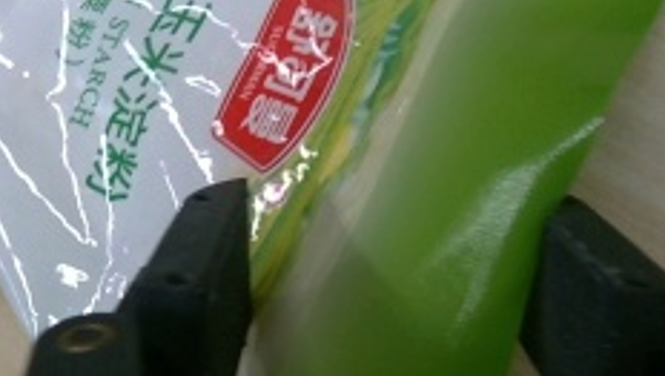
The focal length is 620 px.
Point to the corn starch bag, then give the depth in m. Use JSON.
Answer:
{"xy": [147, 64], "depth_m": 0.123}

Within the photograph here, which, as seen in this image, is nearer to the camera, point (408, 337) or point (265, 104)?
point (408, 337)

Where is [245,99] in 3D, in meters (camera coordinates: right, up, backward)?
(-0.017, 0.017, -0.119)

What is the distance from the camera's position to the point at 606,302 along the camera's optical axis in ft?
0.23

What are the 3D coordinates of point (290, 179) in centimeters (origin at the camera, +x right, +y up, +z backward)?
(-0.7, 0.1, -10.4)

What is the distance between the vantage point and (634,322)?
0.225 ft

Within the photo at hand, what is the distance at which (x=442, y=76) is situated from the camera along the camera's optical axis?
0.286 ft

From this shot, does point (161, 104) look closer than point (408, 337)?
No

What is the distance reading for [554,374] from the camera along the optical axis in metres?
0.08

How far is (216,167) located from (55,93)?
38 millimetres

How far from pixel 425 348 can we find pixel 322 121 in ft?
0.13

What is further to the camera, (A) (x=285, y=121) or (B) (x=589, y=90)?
(A) (x=285, y=121)

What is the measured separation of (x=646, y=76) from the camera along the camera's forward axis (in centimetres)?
12.5

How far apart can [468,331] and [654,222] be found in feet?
0.19

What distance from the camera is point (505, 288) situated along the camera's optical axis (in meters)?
0.08

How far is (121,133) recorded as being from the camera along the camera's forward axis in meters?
0.12

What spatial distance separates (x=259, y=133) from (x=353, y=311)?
0.05 metres

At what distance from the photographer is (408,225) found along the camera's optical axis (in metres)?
0.09
